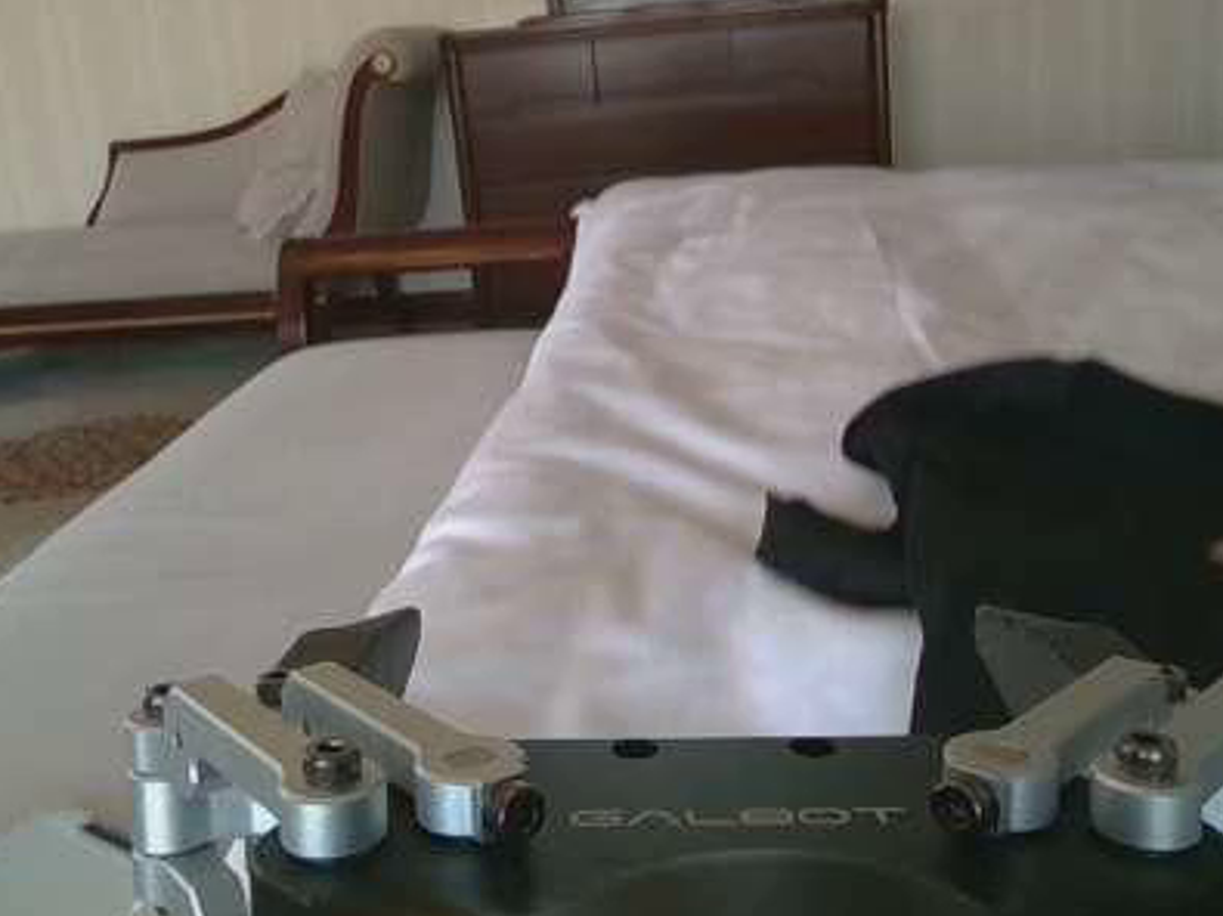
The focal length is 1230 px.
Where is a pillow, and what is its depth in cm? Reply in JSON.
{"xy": [295, 184], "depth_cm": 318.3}
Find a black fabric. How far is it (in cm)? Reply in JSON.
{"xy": [1066, 490], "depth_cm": 52.9}
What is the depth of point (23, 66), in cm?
374.3
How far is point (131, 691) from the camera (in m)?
0.835
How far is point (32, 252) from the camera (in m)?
3.378
